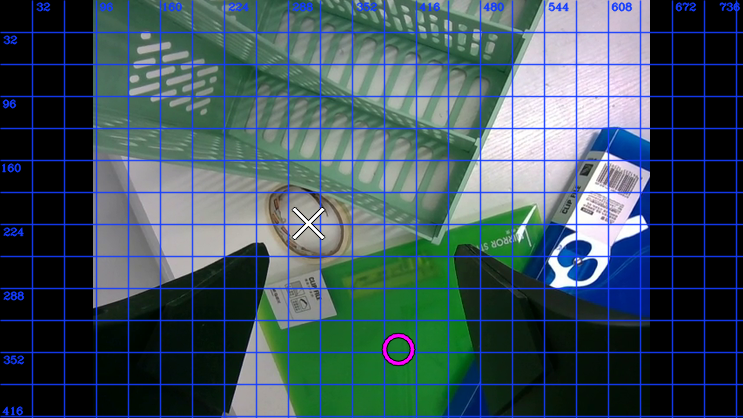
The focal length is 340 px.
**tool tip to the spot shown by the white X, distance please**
23.4 cm

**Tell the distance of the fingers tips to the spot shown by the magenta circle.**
24.4 cm

